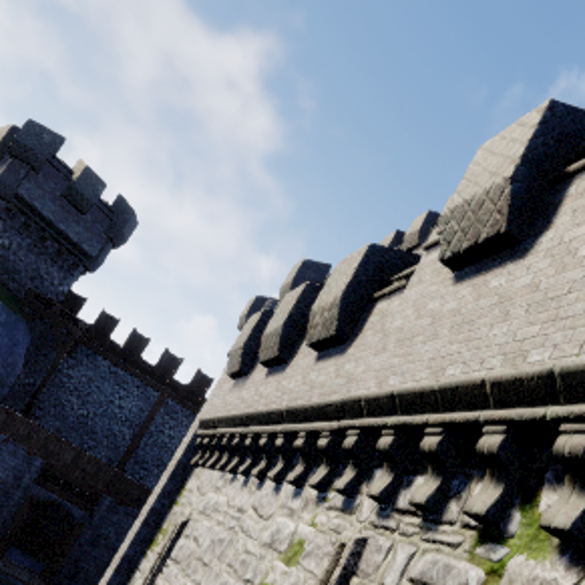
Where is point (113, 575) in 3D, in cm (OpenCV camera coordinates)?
(-501, 793, 1664)

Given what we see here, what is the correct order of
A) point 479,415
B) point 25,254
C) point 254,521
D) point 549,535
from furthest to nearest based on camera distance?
point 25,254, point 254,521, point 479,415, point 549,535

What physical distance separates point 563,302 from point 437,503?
2.36 m

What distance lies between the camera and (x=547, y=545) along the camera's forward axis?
5082 mm

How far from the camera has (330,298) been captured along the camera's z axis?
11663 mm

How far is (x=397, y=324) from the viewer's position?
9528 millimetres

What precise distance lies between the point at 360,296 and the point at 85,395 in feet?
78.5

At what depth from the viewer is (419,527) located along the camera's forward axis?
672cm

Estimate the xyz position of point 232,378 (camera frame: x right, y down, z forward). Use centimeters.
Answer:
(-172, 250, 1772)

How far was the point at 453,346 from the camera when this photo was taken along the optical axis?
7.56 metres

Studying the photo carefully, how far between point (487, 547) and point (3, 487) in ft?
73.4

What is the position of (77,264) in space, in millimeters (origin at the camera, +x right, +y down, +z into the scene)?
(-10525, -1191, 31225)

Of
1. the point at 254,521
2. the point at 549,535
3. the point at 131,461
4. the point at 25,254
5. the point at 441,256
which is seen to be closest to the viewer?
the point at 549,535

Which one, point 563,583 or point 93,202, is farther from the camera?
point 93,202

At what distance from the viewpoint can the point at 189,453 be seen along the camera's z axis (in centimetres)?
1817

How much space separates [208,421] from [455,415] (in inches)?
462

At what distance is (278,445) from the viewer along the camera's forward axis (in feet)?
37.5

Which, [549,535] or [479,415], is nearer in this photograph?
[549,535]

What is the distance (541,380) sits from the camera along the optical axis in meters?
5.70

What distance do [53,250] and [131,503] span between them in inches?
511

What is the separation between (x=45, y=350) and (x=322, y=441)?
2531 centimetres

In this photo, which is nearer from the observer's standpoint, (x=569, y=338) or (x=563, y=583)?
(x=563, y=583)

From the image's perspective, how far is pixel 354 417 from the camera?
9070 mm
